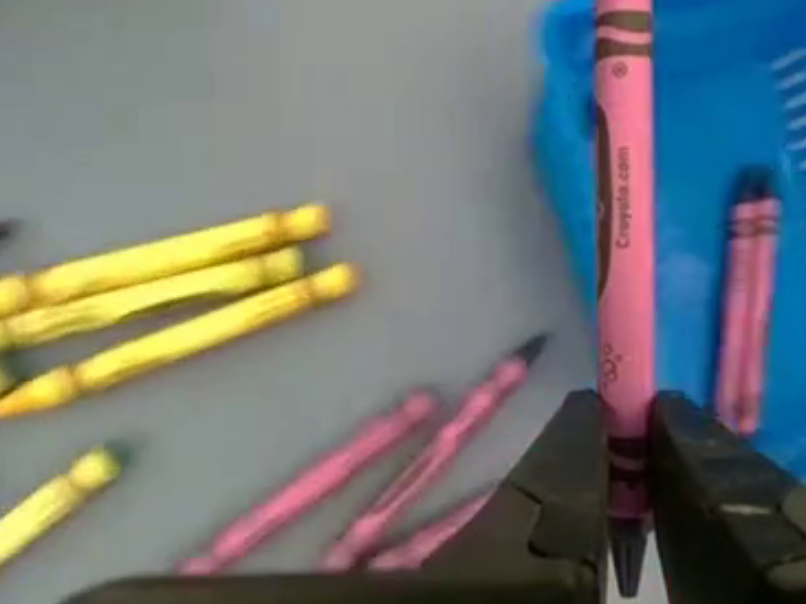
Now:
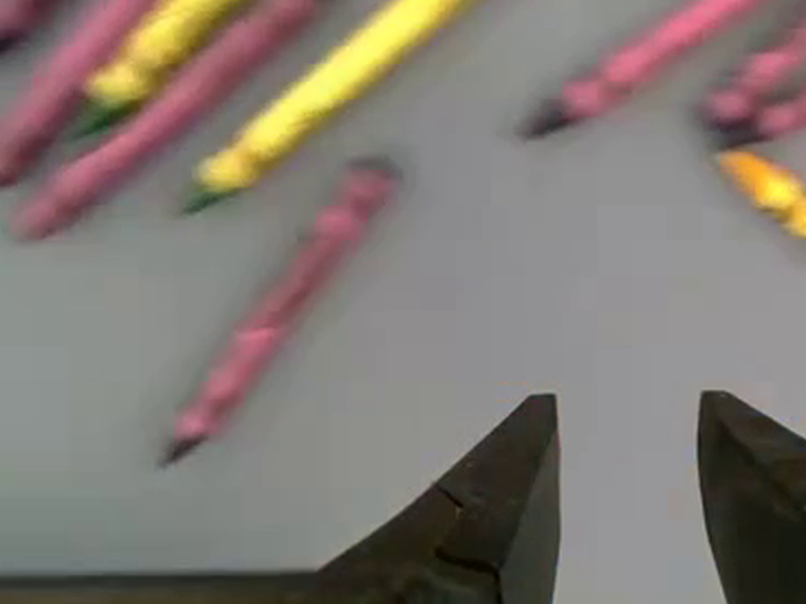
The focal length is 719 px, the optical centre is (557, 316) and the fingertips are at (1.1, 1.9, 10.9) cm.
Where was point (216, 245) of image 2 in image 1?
out of view
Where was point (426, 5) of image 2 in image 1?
[33, 514]
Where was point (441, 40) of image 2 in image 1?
[38, 546]
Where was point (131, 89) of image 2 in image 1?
out of view
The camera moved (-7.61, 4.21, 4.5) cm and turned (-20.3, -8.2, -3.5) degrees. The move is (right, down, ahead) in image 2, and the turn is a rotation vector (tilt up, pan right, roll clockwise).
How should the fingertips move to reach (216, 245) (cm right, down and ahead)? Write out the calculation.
Same point in image 1: out of view, so can't triangulate
Depth by eye ≈ 16.6 cm
Right of the camera = (x - centre x) · depth / focal length = (216 - 557) · 16.6 / 719 = -7.9 cm
Down from the camera = (y - centre y) · depth / focal length = (245 - 316) · 16.6 / 719 = -1.6 cm
Offset = (right, down, depth) - fingertips = (-7.9, -1.6, 16.6) - (1.1, 1.9, 10.9) = (-9.0, -3.5, 5.7) cm
Is that point where the fingertips would close? no
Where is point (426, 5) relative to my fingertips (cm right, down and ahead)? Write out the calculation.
Same point in image 1: (33, 514)
Lens distortion: small
Corrected for the turn = (33, 514) rotated by (20.3, 8.2, 3.5) degrees = (184, 223)
Shift in x = 184 - 426 = -242 px
Pixels from centre = 184 - 557 = -373 px
Depth = (focal length · move right - pixels from centre · move ahead) / shift = (719 · (-7.61) - (-373) · 4.5) / (-242) = (-5471.59 - (-1678.5)) / (-242) = -3793.09 / (-242) = 15.7 cm
Right of the camera = (x - centre x) · depth / focal length = (426 - 557) · 15.7 / 719 = -2.9 cm
Down from the camera = (y - centre y) · depth / focal length = (5 - 316) · 15.7 / 719 = -6.8 cm
Offset = (right, down, depth) - fingertips = (-2.9, -6.8, 15.7) - (1.1, 1.9, 10.9) = (-4.0, -8.7, 4.8) cm
Is that point where the fingertips would close? no
